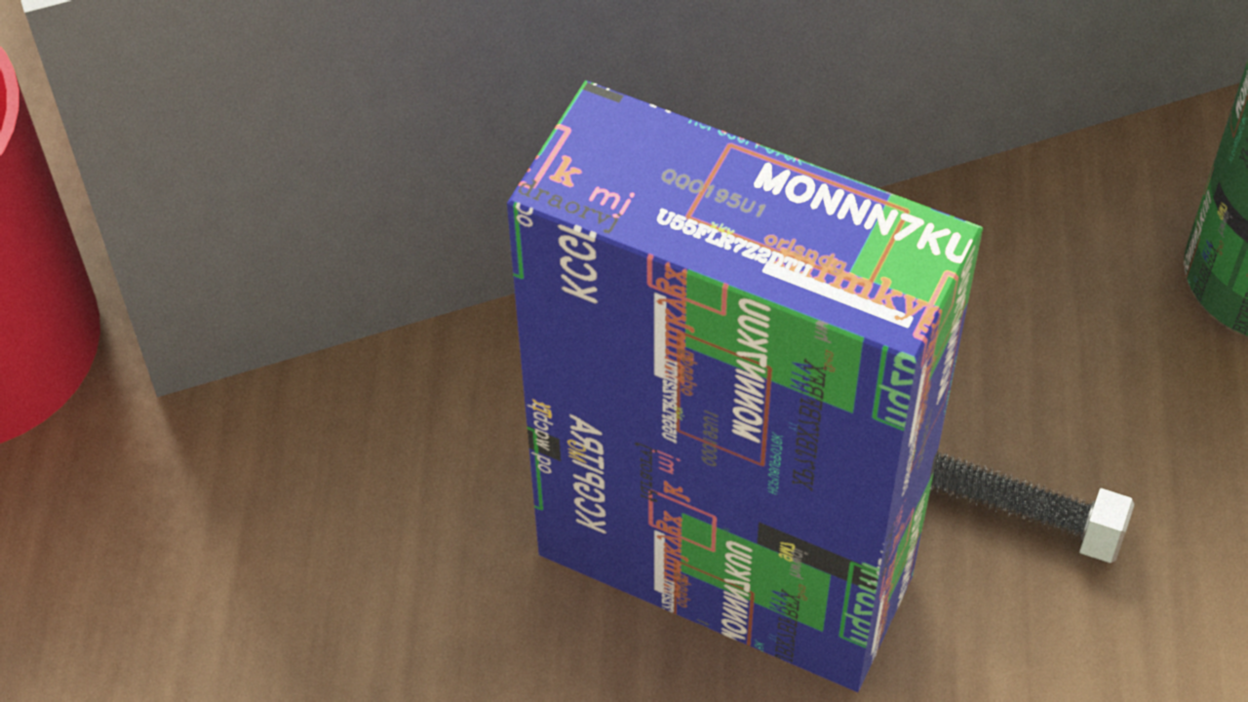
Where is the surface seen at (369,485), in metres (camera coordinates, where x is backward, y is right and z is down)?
(-0.661, -0.074, 0.039)

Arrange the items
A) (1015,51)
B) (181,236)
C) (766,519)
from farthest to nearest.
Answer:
1. (1015,51)
2. (181,236)
3. (766,519)

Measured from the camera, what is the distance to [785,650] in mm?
623

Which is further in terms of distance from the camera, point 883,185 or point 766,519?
point 883,185

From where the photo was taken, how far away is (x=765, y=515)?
56.7 cm

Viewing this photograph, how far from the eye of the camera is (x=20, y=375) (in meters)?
0.652

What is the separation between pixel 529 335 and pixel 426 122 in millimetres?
94

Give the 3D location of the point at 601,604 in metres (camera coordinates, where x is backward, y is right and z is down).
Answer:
(-0.639, -0.006, 0.071)

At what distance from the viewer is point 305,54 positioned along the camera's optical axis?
0.580 m

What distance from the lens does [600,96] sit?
20.64 inches

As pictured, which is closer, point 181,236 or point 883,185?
point 181,236

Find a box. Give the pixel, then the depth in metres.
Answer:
(732, 376), 0.523 metres

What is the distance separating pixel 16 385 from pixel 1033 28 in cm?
31.4

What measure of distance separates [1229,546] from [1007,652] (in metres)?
0.073

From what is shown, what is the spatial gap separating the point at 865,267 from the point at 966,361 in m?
0.193

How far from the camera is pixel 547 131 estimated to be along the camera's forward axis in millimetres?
639

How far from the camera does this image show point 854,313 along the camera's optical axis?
491 millimetres

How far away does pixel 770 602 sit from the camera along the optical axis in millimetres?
604
